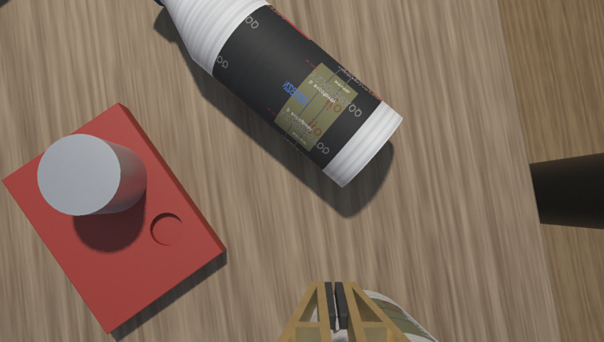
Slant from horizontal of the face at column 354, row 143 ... 17 deg
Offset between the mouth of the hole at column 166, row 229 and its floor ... 5mm
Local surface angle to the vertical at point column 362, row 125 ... 84 deg
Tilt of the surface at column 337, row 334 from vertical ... 0 deg
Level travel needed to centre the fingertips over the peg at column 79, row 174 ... 123mm
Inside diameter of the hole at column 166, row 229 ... 19mm
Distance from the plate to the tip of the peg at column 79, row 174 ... 41mm
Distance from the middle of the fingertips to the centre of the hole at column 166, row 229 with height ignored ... 85mm
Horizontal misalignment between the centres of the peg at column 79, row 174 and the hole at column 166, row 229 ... 43mm
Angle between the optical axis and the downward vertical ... 5 deg
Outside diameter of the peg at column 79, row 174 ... 40mm
